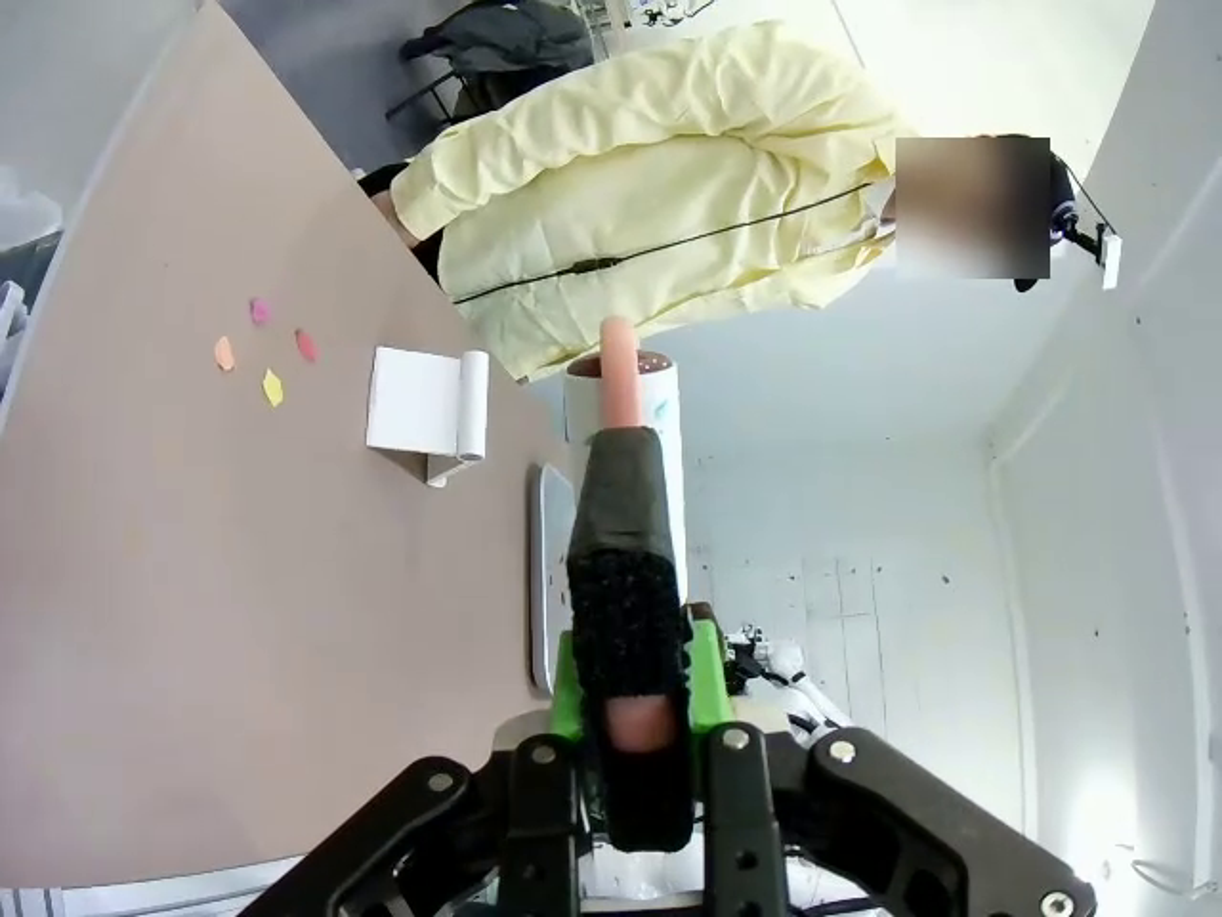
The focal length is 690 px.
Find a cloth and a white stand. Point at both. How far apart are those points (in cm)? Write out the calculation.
Cloth: pixel (663, 144), depth ≈ 83.2 cm
White stand: pixel (426, 396), depth ≈ 64.1 cm
Gap across the image ≈ 44.1 cm
Depth gap = 83.2 − 64.1 = 19.1 cm
Distance = √(gap across the image² + depth gap²) = √(44.1² + 19.1²) = 48.1 cm
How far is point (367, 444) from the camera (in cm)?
60.6
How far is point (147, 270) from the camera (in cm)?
34.7
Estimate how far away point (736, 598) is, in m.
4.099
